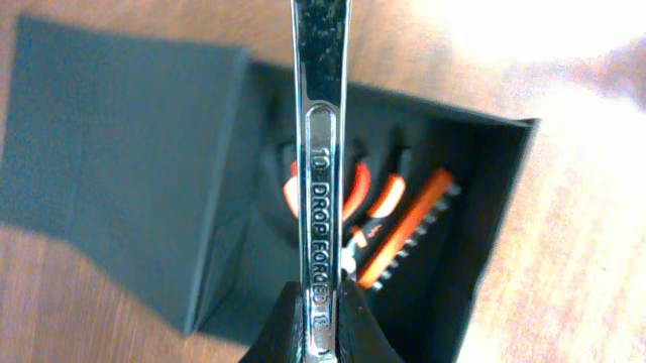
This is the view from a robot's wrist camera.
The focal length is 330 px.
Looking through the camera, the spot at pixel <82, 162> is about 30 cm away.
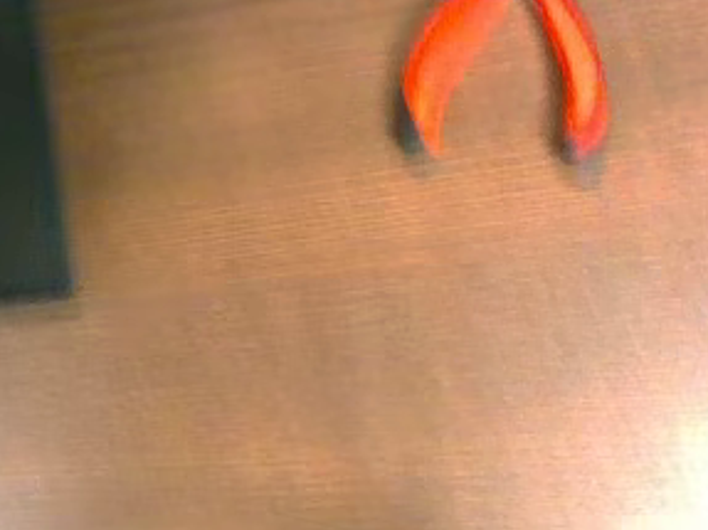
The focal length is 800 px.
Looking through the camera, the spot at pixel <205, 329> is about 32 cm away.
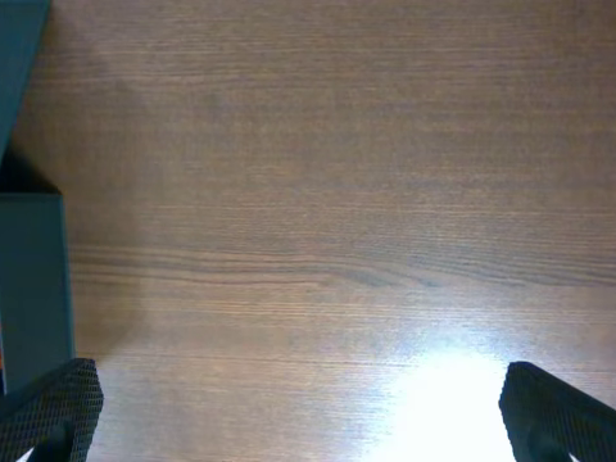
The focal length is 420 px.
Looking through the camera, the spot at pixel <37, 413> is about 7 cm away.
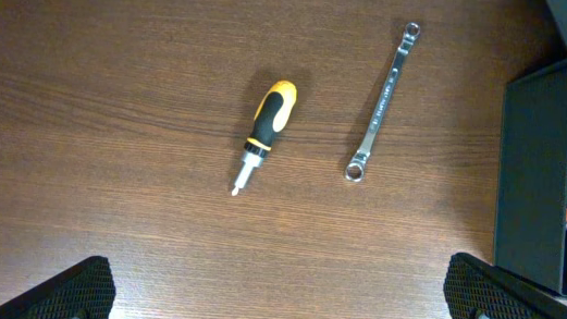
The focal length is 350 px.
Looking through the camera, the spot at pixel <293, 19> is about 36 cm away.
